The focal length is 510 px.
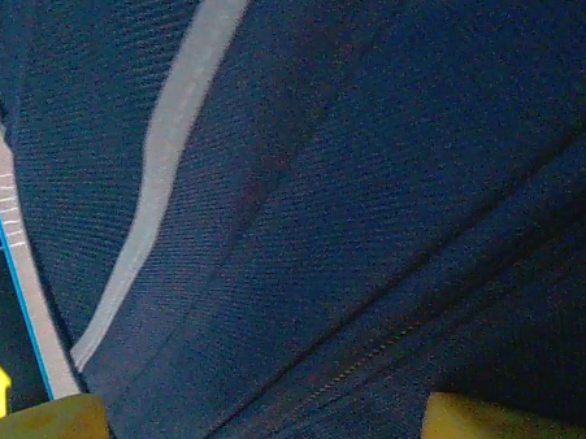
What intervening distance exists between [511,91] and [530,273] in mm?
26

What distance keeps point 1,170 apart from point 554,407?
642mm

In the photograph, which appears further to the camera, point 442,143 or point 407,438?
point 407,438

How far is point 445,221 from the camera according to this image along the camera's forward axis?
76 millimetres

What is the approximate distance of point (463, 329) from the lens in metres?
0.084

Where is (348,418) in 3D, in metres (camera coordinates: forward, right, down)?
(0.109, 0.012, 0.043)

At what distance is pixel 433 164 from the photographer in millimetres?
76

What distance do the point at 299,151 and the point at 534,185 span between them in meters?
0.040

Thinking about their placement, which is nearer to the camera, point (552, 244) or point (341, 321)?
point (552, 244)

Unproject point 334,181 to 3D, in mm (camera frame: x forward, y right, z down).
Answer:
(88, 7, -6)

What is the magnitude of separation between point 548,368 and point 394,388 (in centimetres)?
2.9

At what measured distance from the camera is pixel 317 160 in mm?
90

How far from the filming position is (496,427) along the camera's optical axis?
3.00 inches

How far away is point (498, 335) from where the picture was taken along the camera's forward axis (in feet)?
0.264

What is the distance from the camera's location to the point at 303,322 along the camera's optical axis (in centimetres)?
9.9

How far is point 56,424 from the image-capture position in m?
0.075

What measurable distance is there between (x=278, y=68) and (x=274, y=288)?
42 millimetres

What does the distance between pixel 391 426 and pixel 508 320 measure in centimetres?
3.6

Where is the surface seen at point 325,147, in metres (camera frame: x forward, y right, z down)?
(0.088, 0.005, -0.012)

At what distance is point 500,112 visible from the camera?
6.8 centimetres
